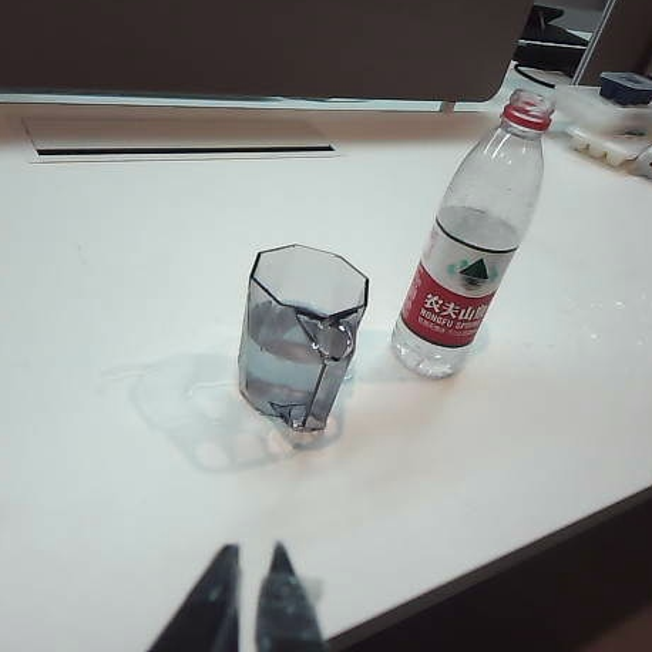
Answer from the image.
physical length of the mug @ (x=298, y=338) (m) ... 0.12
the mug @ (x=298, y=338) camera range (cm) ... 40
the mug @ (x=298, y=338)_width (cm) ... 8
